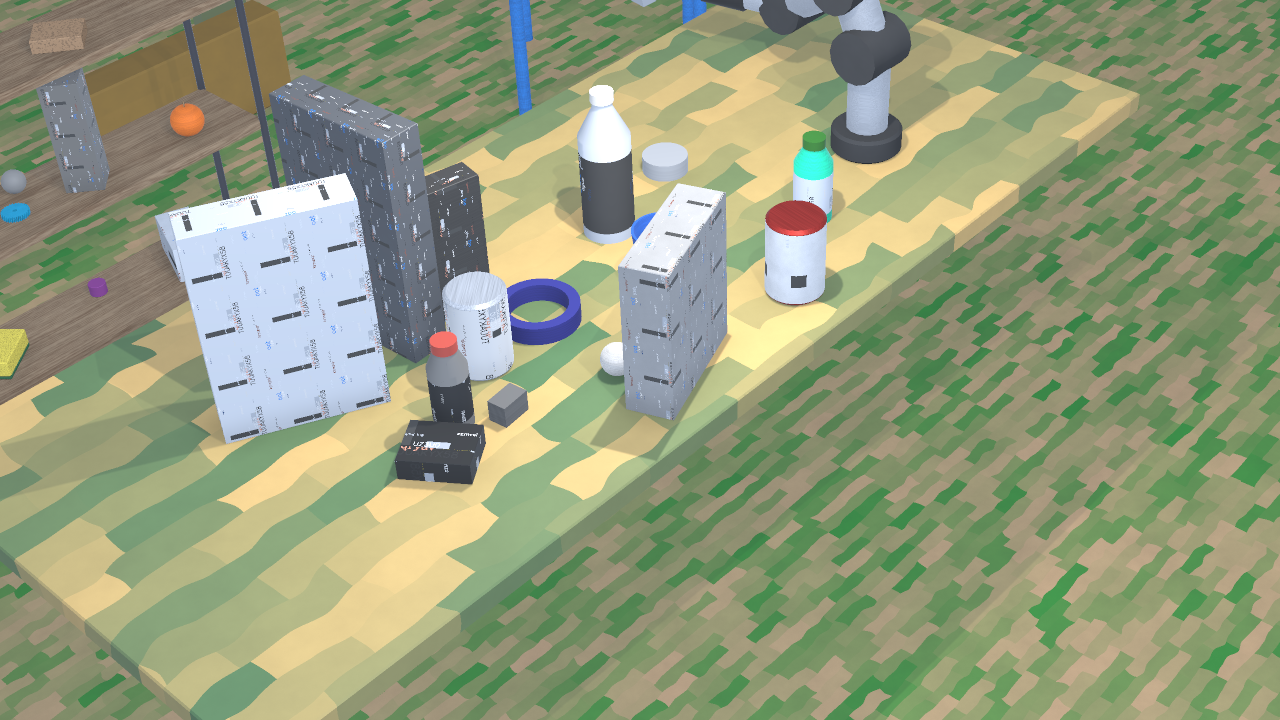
> Estimate the distance from the camera to the block at (507, 405).
The block at (507, 405) sits about 194cm away.
> I'm wondering whether the can at (795, 252) is less wide than 3cm. Yes or no?
No.
> Figure out the length of the can at (795, 252).
About 13cm, I think.
